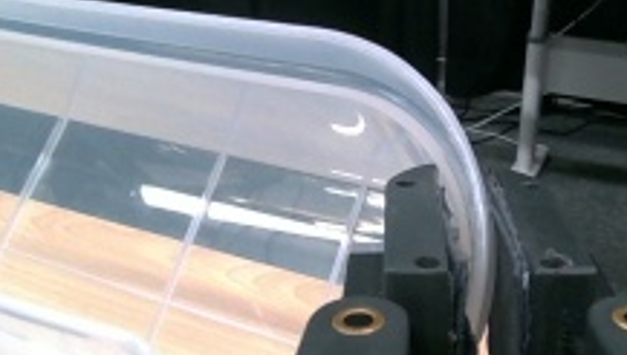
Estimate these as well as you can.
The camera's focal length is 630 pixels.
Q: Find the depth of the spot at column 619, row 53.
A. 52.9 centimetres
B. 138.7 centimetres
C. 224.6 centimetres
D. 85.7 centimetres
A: B
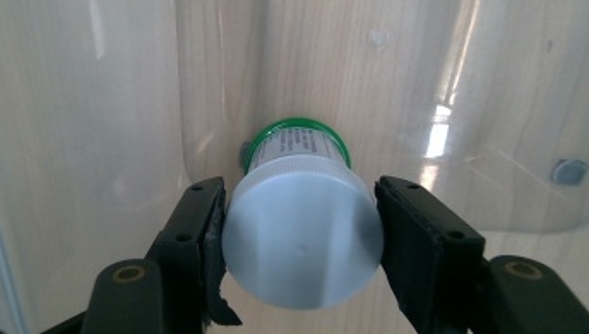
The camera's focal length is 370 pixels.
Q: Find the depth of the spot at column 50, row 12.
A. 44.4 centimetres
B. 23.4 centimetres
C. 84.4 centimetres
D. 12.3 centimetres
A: D
